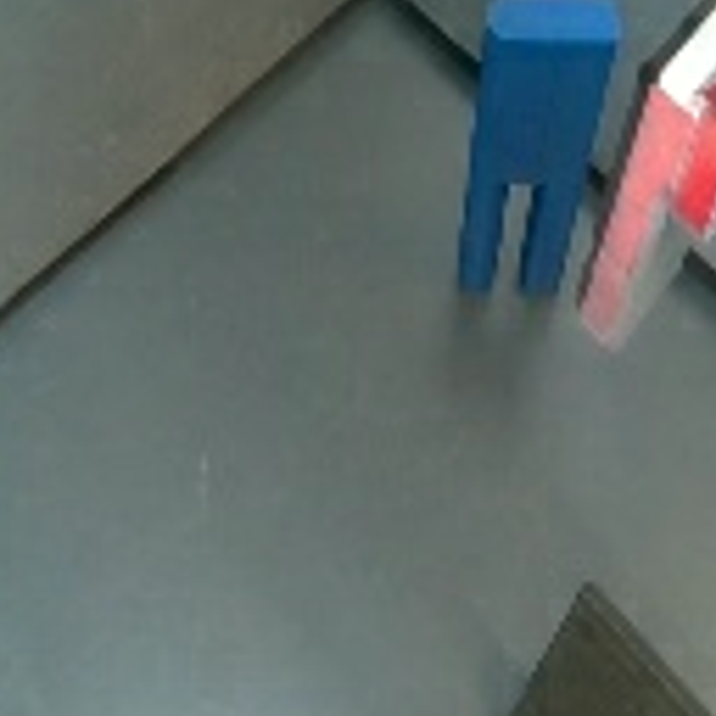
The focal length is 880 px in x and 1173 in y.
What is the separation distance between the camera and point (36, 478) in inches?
12.23

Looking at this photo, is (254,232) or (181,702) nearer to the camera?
(181,702)

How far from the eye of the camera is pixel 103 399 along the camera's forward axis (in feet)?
1.059

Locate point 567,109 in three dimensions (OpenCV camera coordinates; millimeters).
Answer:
(66, -59, 272)

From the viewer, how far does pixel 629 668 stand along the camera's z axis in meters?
0.250

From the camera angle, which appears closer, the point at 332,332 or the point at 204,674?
the point at 204,674

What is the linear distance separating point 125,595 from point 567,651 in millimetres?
142

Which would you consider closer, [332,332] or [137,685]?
[137,685]

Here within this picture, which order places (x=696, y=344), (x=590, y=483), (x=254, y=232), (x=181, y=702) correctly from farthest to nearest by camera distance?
(x=254, y=232), (x=696, y=344), (x=590, y=483), (x=181, y=702)

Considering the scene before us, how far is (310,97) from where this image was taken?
0.380 metres

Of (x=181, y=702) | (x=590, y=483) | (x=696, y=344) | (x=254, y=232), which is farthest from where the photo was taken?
(x=254, y=232)

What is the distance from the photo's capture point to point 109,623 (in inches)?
11.47

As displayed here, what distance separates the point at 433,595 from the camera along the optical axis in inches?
11.59

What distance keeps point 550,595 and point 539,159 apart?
10.8 cm

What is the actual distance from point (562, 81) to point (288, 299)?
126 mm

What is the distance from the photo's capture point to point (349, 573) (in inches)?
11.70

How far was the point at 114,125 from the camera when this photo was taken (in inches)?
13.50

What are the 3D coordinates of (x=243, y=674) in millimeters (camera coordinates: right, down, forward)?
(-36, 74, 285)

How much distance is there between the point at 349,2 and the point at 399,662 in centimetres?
22.9

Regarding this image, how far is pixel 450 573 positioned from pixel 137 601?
10.3cm

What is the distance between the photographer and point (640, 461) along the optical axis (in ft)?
1.024

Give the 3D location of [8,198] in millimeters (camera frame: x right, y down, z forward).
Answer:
(-132, -45, 325)

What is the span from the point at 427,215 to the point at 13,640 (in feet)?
0.625
